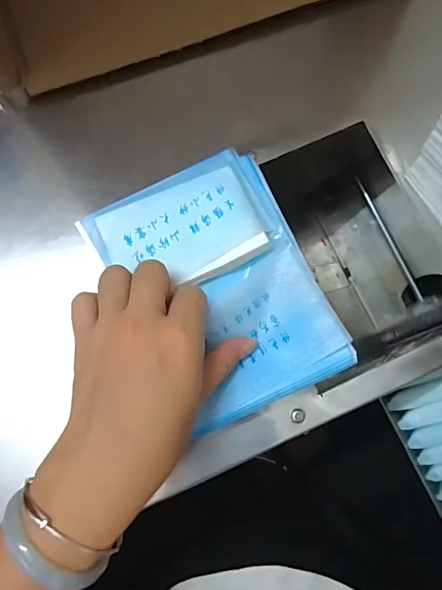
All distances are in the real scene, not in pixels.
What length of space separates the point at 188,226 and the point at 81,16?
0.240 m

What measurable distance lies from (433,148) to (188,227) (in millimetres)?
172

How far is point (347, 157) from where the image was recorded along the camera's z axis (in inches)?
18.44

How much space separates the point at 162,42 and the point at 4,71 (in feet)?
0.503

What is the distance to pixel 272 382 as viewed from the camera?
264 mm

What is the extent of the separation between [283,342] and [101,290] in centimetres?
11.9

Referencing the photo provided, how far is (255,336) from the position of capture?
27.2 centimetres

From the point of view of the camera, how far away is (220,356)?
25.3 cm

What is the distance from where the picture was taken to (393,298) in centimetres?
44.2

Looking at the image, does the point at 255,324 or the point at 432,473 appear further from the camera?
the point at 432,473

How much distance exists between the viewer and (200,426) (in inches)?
9.91

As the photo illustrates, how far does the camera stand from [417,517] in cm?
44.3

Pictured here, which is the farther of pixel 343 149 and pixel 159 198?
pixel 343 149

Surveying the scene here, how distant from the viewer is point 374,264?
0.454 m

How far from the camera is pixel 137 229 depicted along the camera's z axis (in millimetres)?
273

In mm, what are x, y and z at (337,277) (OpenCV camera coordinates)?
(124, -19, 437)

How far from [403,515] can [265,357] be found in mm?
318

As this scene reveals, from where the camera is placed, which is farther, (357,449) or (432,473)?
(357,449)

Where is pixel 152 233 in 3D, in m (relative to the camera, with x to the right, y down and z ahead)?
(-0.045, -0.041, 0.273)

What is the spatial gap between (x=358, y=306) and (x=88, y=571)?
34.7 centimetres

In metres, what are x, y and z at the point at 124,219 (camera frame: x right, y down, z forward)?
(-0.065, -0.051, 0.276)

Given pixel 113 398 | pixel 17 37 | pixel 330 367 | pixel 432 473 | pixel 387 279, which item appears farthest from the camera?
pixel 387 279

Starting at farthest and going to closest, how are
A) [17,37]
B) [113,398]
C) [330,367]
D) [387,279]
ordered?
1. [387,279]
2. [17,37]
3. [330,367]
4. [113,398]
